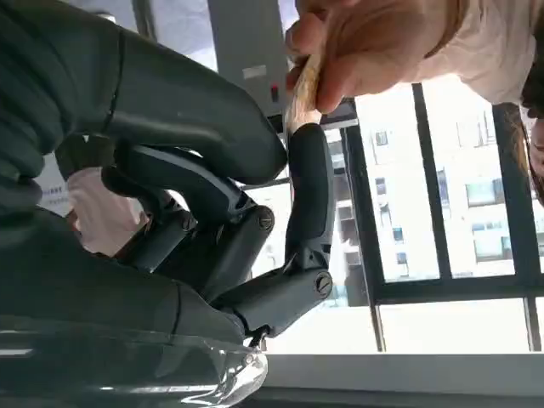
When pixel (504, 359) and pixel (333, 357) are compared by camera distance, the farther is pixel (333, 357).
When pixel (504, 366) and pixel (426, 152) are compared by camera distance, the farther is pixel (426, 152).
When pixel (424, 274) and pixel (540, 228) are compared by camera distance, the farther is pixel (424, 274).
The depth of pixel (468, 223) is 10.1 feet.
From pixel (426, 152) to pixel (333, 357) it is 6.5 feet.
